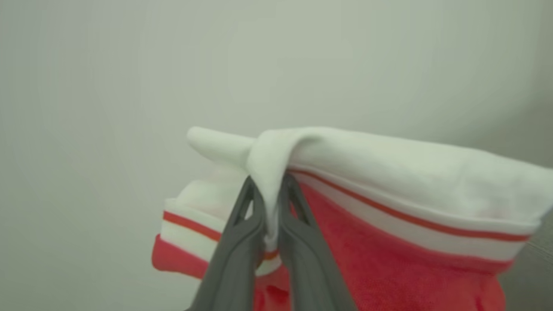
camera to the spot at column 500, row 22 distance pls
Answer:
91.1 centimetres
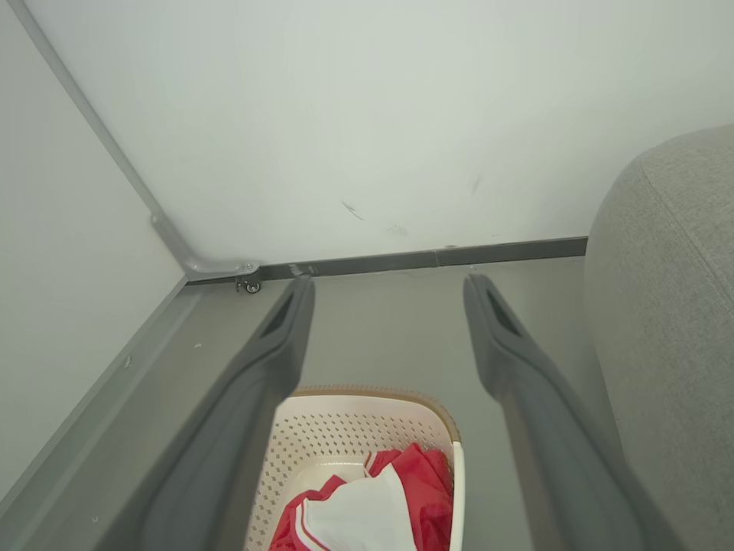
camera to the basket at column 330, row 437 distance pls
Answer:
57.7 centimetres
